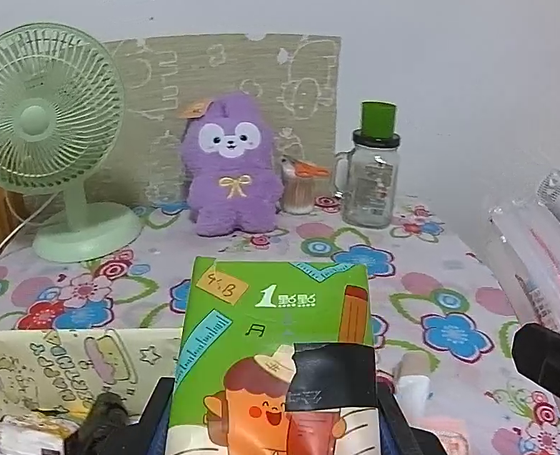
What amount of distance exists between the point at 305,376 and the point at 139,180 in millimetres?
678

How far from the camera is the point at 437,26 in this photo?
27.20 inches

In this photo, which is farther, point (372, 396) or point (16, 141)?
point (16, 141)

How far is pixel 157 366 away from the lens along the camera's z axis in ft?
0.94

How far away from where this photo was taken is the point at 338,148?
762 millimetres

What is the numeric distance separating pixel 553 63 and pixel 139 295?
2.908 feet

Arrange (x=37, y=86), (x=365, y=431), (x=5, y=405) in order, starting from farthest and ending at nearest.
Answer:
(x=37, y=86) > (x=5, y=405) > (x=365, y=431)

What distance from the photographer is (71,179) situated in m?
0.51

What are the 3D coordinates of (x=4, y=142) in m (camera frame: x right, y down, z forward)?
(-0.319, -0.108, 0.436)

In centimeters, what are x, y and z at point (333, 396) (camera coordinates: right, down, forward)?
(1.3, 3.9, 9.8)

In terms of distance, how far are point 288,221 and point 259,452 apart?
58.8cm

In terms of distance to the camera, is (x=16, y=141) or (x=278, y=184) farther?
(x=278, y=184)

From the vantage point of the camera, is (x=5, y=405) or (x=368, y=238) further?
(x=368, y=238)

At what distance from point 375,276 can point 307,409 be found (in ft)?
1.50

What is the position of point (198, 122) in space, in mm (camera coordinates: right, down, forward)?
(-121, -161, 647)

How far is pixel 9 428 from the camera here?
223 millimetres

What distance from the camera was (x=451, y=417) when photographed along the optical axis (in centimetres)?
33.0

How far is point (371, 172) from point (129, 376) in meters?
0.46

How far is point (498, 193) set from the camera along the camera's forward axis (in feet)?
2.80

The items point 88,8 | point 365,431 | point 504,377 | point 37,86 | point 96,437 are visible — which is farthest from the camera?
point 88,8

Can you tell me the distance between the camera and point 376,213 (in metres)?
0.65

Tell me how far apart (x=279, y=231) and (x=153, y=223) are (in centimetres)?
19.8

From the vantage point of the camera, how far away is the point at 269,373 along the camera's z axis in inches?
4.00
